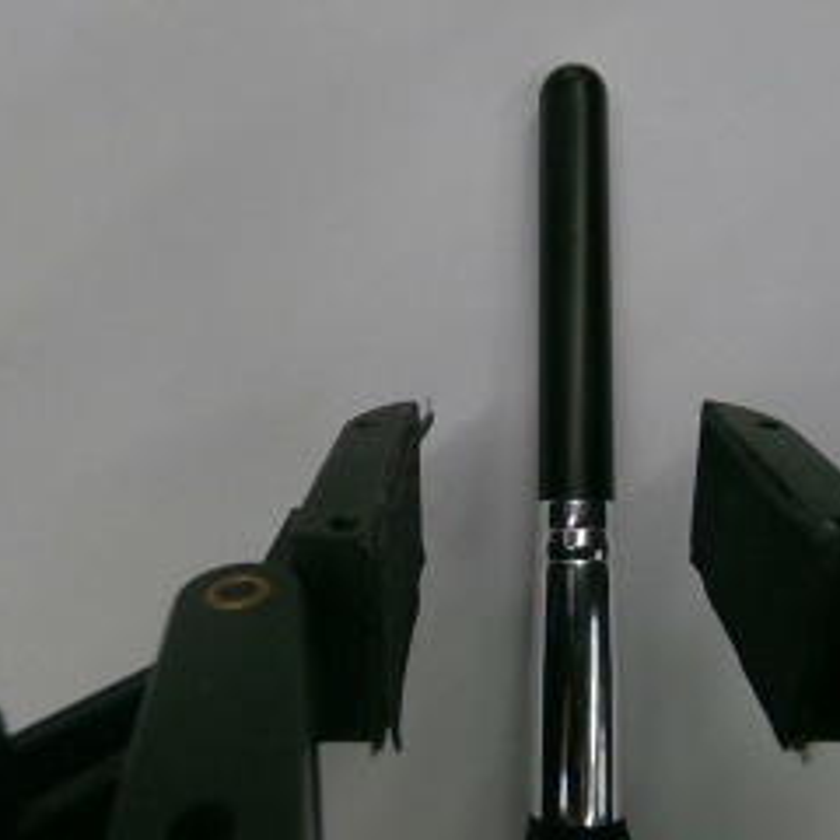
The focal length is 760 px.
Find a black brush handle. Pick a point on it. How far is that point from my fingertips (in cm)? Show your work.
Where the fingertips would meet: at (545, 471), depth ~ 11.4 cm
Black brush handle: at (575, 96), depth ~ 11.4 cm
Ahead = object depth - fingertip depth = 11.4 - 11.4 = 0.0 cm
Right of the fingertips ~ 0.5 cm
Down from the fingertips ~ -5.6 cm
Distance = sqrt(ahead**2 + right**2 + down**2) = sqrt(0.0**2 + 0.5**2 + (-5.6)**2) = 5.6 cm
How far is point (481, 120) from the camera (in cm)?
13.6
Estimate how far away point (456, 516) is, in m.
0.125
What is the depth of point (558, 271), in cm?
12.1
